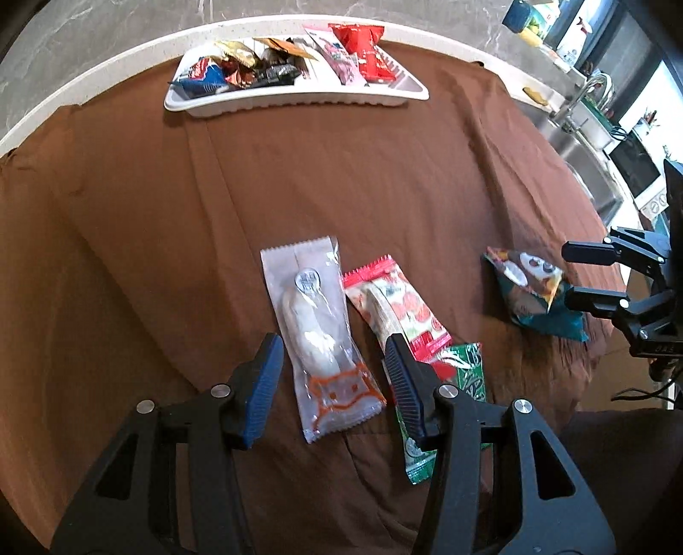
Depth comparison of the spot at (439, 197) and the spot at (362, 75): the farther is the spot at (362, 75).
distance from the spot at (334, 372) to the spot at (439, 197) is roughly 166mm
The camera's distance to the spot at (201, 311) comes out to 137mm.
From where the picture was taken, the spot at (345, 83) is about 222mm away.
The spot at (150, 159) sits 170mm from the camera.
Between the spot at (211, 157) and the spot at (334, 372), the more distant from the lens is the spot at (211, 157).
